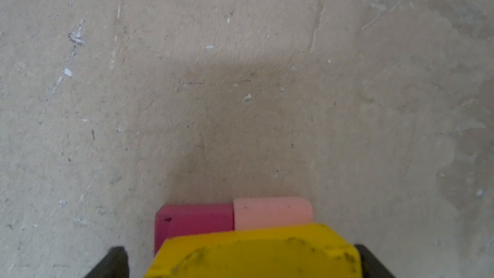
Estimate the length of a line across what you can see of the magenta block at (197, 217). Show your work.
Actual size: about 2.9 cm
Endpoints: (154, 231), (233, 207)
Size in pixels = sqrt((233 - 154)^2 + (231 - 207)^2) = 83 px
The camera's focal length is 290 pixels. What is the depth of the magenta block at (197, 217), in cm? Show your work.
Distance = focal length * actual size / size in pixels = 290 * 2.9 / 83 = 10.1 cm
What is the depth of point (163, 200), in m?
0.119
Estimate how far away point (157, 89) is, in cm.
12.4
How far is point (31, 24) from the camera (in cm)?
12.5
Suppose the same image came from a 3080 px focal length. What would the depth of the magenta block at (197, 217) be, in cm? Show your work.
Distance = focal length * actual size / size in pixels = 3080 * 2.9 / 83 = 107.6 cm
